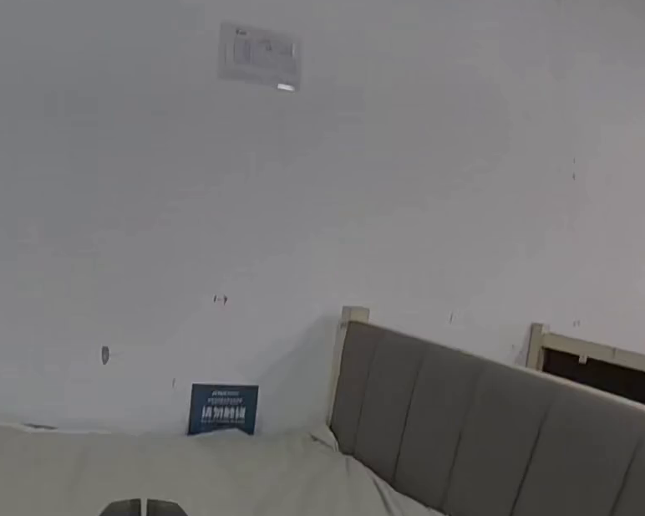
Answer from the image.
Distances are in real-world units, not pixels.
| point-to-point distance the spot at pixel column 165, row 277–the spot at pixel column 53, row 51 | 635 mm. |
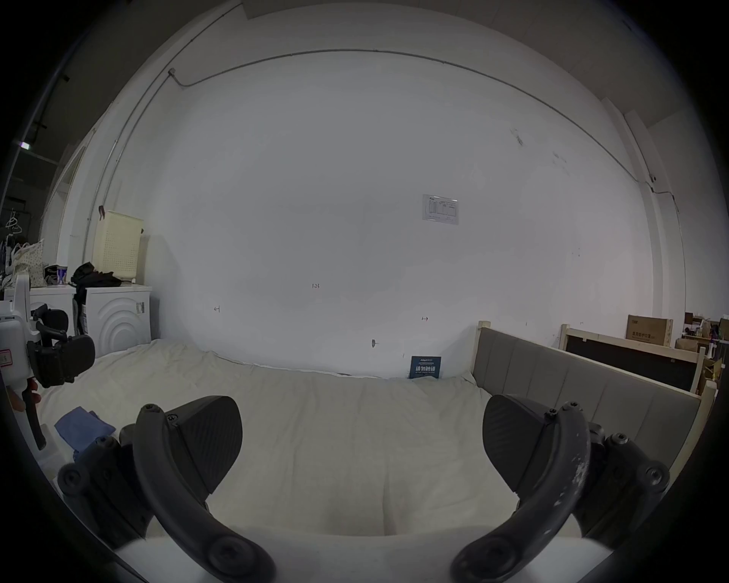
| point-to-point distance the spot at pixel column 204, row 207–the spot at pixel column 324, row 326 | 1176 mm. |
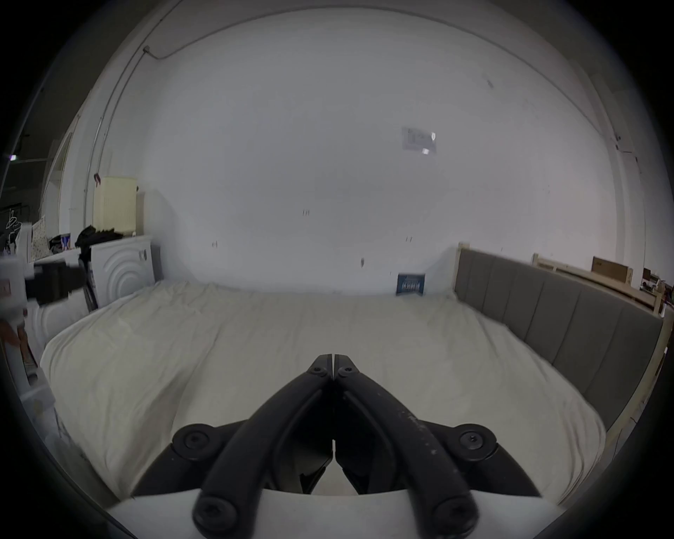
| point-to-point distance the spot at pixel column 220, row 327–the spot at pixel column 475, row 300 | 1142 mm. |
